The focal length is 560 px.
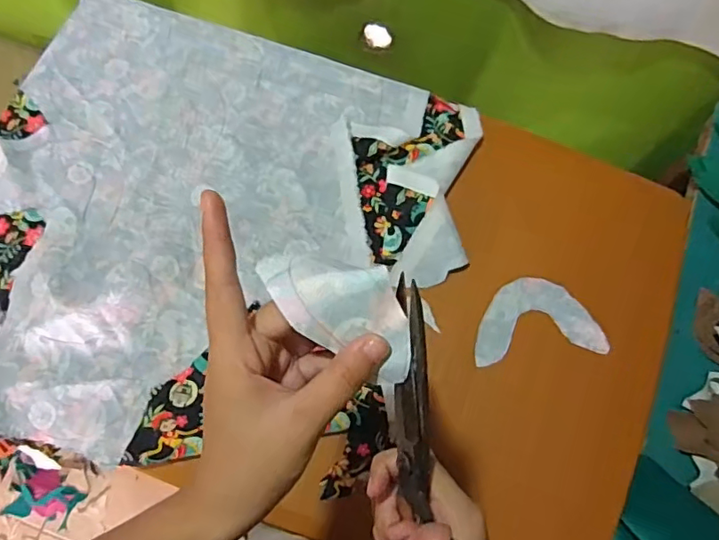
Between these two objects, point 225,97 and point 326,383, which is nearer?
point 326,383

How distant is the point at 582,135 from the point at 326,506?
30.66 inches

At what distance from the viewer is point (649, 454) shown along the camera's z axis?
653mm

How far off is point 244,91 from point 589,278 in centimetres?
43.0

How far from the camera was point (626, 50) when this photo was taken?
83.8 centimetres

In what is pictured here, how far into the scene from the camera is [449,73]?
1.00m

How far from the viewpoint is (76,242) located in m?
0.58

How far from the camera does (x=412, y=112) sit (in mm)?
650

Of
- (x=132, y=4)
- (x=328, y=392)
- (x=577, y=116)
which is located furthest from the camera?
(x=577, y=116)

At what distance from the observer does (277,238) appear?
59.6 centimetres

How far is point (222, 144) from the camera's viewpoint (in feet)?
2.05

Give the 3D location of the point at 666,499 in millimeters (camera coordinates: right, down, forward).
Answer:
(341, 257, 614)

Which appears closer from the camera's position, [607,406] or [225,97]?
[607,406]

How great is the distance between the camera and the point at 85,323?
1.774 feet

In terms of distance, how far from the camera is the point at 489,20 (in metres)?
0.88

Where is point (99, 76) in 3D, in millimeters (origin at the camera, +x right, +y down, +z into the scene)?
(-292, -214, 643)

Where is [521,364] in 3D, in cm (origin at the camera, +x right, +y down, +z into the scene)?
(16.4, 9.7, 56.7)

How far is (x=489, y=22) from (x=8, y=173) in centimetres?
69.1

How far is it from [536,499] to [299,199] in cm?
38.1

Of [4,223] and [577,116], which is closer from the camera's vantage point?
[4,223]

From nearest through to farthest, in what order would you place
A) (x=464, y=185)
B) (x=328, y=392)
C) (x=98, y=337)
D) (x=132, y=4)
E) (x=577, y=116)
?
(x=328, y=392) → (x=98, y=337) → (x=464, y=185) → (x=132, y=4) → (x=577, y=116)

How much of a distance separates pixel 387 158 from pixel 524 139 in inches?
5.96

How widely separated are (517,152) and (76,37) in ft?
1.68
